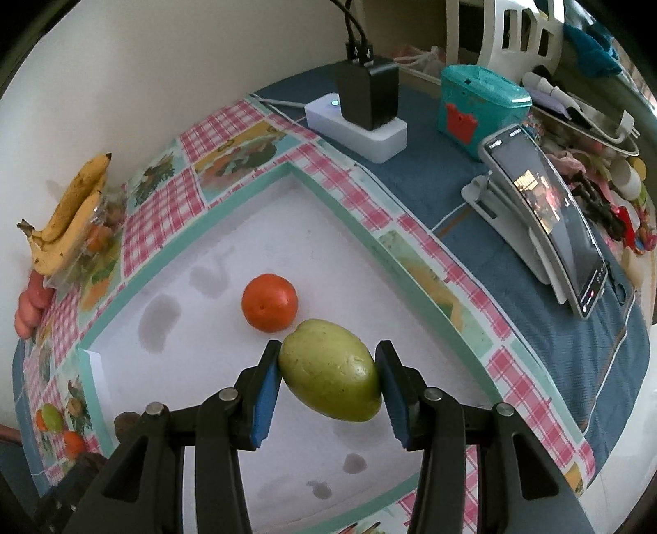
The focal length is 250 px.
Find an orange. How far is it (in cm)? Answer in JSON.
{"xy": [269, 302], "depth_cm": 14.2}
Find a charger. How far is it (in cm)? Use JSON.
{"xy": [361, 115], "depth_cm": 18.8}
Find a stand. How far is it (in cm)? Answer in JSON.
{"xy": [510, 231], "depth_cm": 16.4}
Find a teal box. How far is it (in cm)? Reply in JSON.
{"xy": [480, 103], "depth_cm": 14.6}
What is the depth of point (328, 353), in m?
0.097
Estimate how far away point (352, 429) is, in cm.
13.5
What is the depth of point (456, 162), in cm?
20.3
